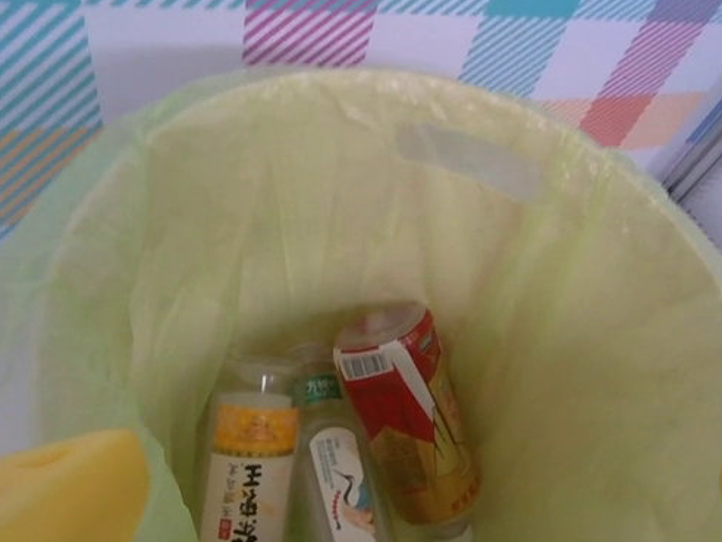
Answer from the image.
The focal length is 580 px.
Input: Suppose a light puff of air blows the red-labelled bottle at x=408, y=423 slightly toward the camera's left. Do the red-labelled bottle at x=408, y=423 and the yellow-labelled bottle at x=250, y=482 end up further apart or closer together?
Output: closer together
Input: Would you agree or disagree that, from the camera's view, the white-and-green bottle at x=342, y=489 is not on the gripper's right?
Output: agree
